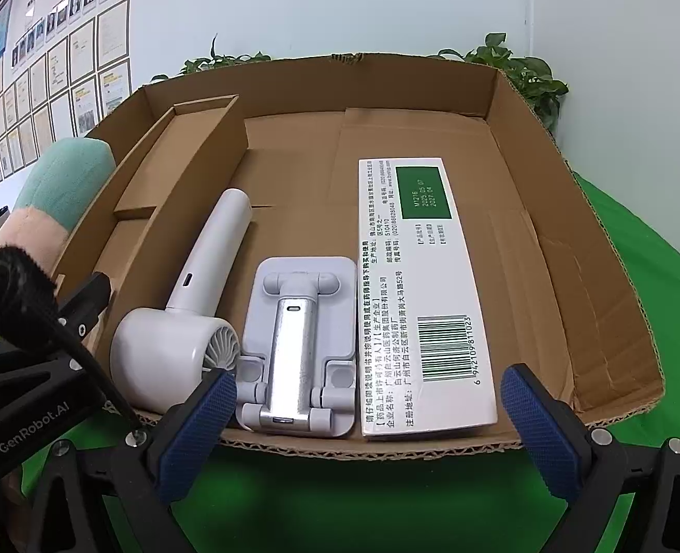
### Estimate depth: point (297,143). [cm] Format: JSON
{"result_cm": 32.0}

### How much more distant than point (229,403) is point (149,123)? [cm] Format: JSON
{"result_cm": 25.0}

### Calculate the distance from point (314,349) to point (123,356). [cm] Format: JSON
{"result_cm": 10.8}

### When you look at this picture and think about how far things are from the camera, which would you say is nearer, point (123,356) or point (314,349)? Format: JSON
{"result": "point (123,356)"}

